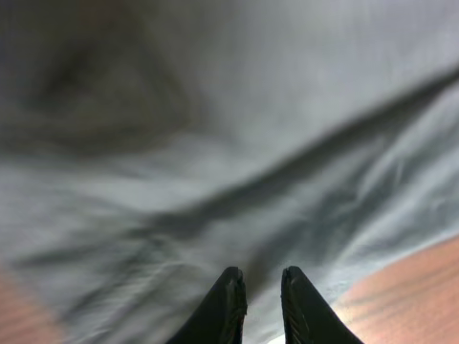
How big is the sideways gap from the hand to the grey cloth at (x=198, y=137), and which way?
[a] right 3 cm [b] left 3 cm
b
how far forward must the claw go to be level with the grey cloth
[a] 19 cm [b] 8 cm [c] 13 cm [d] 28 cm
b
